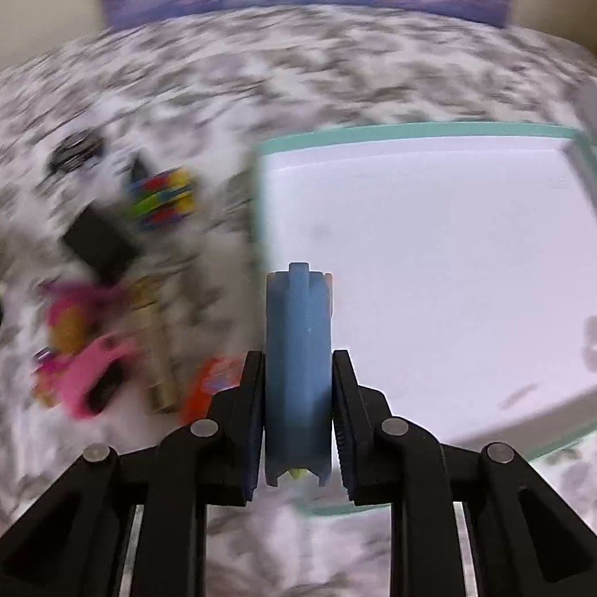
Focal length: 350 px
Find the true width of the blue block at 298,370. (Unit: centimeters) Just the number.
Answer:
1.9
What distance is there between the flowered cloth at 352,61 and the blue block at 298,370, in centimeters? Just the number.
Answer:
32.2
